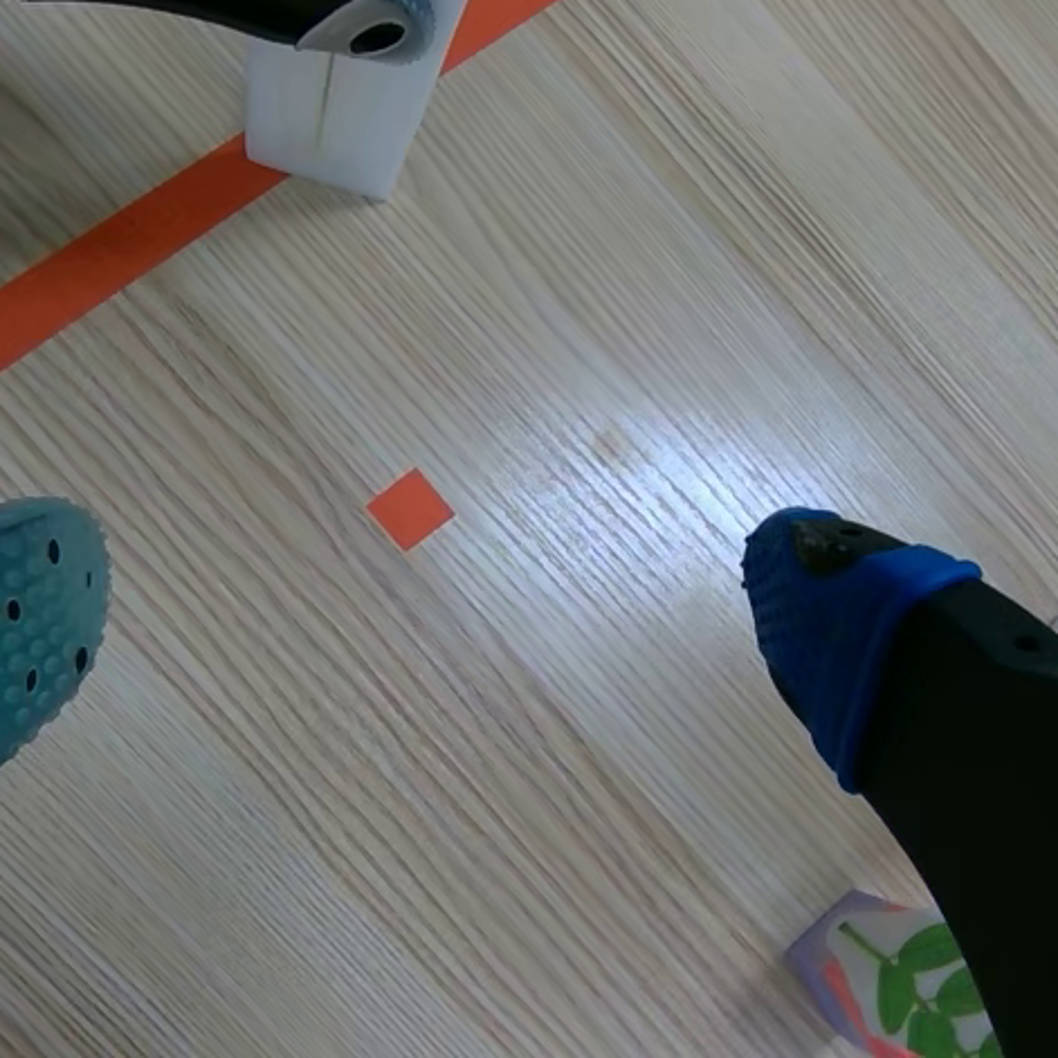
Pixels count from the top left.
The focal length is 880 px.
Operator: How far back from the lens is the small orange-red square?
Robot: ~0.272 m
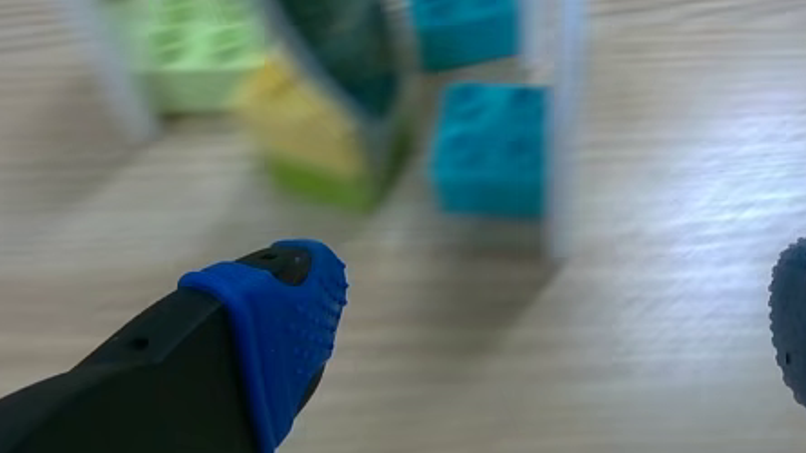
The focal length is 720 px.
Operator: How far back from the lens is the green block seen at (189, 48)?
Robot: ~0.210 m
